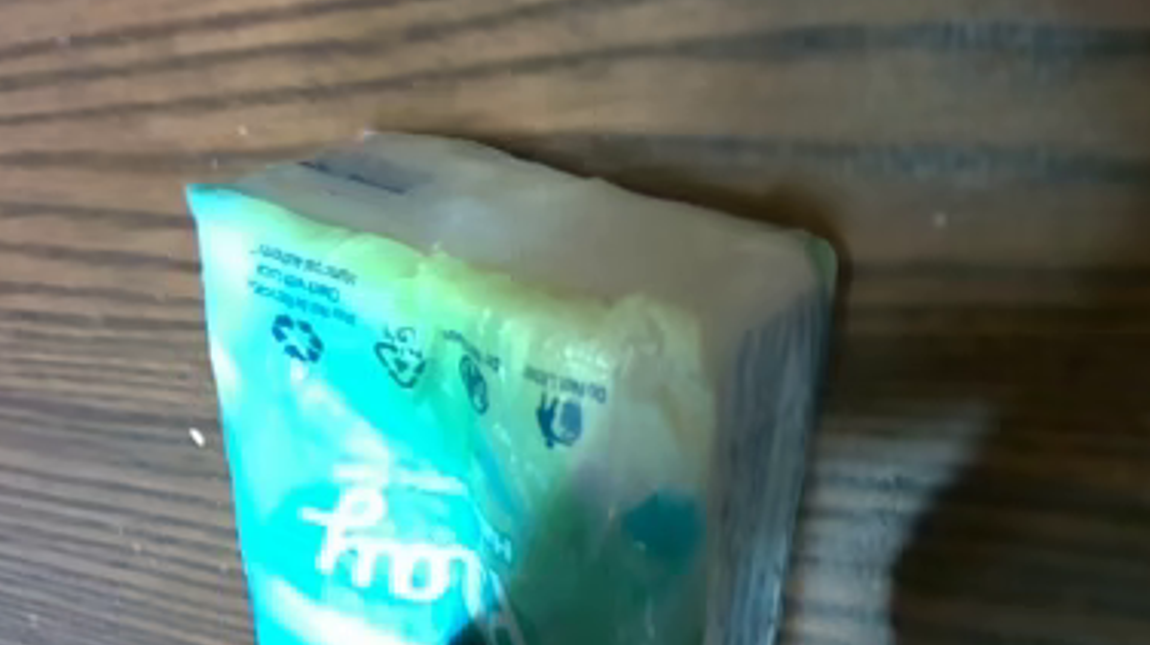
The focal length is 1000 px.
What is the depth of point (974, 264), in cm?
8.3
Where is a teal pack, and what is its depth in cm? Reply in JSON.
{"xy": [518, 340], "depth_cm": 7.3}
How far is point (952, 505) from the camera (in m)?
0.093
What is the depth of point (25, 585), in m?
0.172
